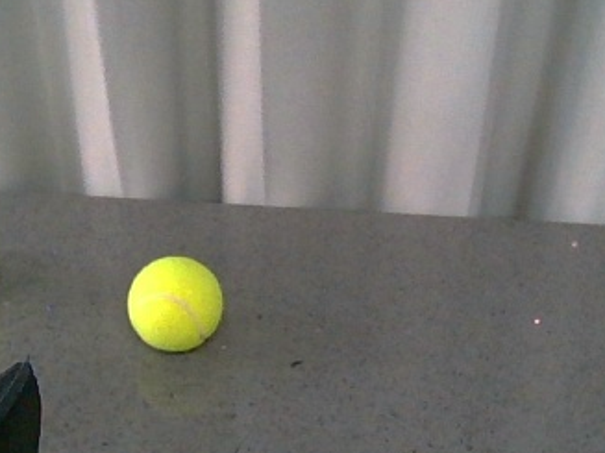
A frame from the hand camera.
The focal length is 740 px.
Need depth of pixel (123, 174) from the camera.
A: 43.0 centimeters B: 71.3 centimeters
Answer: B: 71.3 centimeters
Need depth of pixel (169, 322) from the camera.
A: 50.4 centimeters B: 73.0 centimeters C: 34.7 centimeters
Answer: A: 50.4 centimeters
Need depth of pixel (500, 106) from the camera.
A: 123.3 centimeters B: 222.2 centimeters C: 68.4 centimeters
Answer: C: 68.4 centimeters
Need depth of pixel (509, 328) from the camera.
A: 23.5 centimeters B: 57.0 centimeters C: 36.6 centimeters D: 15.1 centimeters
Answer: B: 57.0 centimeters
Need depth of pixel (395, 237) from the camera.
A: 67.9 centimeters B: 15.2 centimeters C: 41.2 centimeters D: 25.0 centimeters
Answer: A: 67.9 centimeters
